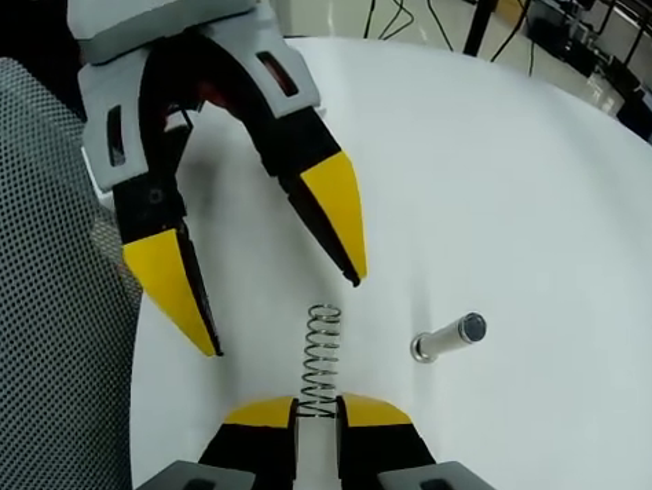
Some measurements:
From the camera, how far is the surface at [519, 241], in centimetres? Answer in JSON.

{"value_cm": 18.1}

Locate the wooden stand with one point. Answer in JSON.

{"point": null}

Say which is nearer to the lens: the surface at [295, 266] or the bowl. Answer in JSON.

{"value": null}

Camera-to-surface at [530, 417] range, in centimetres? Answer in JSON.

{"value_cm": 12.2}

